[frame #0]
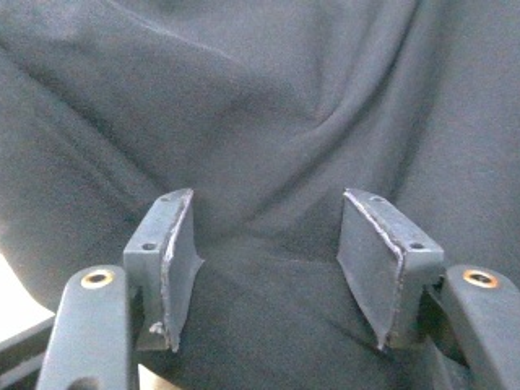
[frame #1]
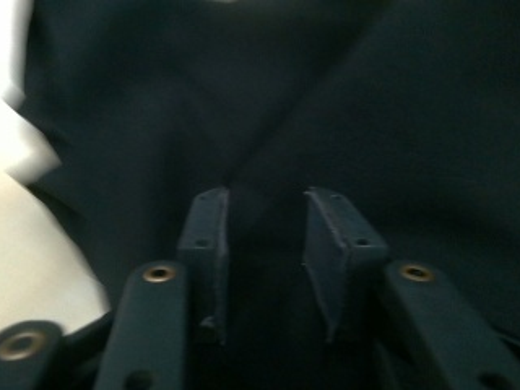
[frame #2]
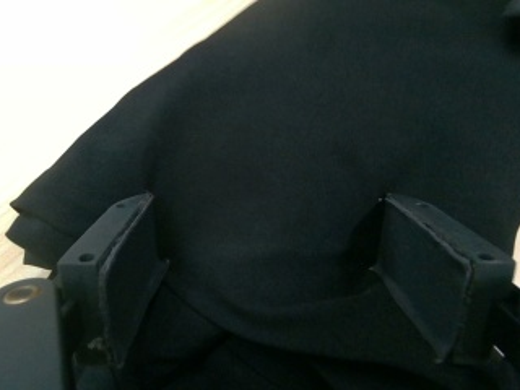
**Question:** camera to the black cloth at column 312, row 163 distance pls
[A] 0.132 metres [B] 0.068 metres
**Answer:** A

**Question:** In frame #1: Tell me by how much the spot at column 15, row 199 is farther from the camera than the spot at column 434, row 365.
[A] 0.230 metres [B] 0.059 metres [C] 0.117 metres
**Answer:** C

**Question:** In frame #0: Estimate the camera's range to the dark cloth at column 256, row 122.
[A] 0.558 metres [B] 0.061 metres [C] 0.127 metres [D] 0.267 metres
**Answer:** C

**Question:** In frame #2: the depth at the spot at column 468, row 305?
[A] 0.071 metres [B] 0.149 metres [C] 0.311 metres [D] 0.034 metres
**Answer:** A

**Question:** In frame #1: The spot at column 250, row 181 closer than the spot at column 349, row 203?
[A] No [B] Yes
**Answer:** A

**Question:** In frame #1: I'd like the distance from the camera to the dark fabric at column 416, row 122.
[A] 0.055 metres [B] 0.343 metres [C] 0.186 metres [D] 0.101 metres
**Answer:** C

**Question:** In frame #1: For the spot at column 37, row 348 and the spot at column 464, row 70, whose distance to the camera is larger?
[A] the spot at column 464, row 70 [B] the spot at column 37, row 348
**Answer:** A

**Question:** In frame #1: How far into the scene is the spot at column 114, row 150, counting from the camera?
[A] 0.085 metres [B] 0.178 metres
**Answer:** B

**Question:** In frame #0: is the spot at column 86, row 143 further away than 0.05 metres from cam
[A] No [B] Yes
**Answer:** B

